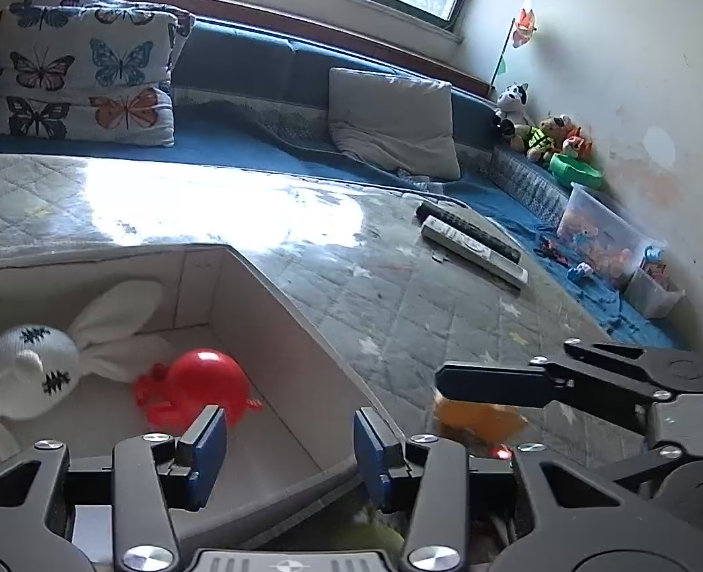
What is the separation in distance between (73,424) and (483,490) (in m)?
0.23

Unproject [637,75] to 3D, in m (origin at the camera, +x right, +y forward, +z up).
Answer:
(1.370, 1.869, 0.976)

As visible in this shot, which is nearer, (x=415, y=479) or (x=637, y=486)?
(x=415, y=479)

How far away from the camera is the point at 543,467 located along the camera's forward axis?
0.09 m

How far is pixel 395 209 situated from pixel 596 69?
2042 mm

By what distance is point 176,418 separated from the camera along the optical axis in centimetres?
24.6

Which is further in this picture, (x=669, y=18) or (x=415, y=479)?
(x=669, y=18)

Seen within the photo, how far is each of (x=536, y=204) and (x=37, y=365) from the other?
7.317ft

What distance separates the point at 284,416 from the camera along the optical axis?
304 millimetres

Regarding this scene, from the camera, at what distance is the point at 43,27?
3.765ft

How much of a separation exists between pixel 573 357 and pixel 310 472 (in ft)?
0.54

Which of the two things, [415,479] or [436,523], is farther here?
[415,479]

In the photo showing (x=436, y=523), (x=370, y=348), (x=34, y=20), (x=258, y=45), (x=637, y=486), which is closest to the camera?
(x=436, y=523)

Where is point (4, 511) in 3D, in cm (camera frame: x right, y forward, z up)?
(-5.3, 5.6, -3.5)

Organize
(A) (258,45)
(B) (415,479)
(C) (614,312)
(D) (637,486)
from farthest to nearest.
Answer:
(A) (258,45)
(C) (614,312)
(D) (637,486)
(B) (415,479)

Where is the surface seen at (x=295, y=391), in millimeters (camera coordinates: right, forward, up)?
(-33, 293, -64)

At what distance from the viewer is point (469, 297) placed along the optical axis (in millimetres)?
547

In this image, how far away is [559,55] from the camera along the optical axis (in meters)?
2.24

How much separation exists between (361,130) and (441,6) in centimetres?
157.1

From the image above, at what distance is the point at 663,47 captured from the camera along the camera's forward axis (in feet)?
5.67

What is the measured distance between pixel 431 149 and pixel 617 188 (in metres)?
0.91

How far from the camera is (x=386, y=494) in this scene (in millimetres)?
103

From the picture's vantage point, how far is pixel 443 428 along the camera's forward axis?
356 millimetres
